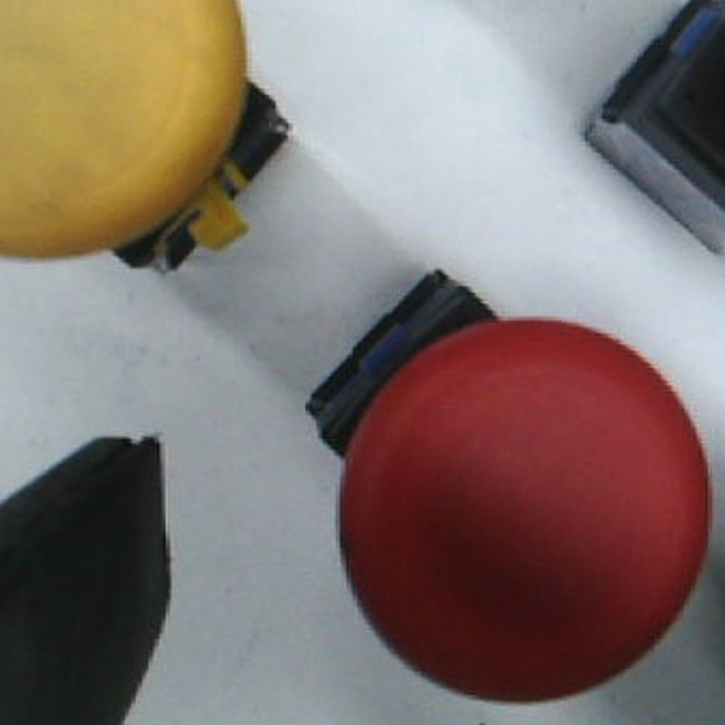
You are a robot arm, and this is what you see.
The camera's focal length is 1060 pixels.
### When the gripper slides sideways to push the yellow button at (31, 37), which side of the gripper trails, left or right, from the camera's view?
Right

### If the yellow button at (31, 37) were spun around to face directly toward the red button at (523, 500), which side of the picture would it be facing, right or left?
Right

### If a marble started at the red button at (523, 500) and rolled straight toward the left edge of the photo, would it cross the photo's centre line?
Yes

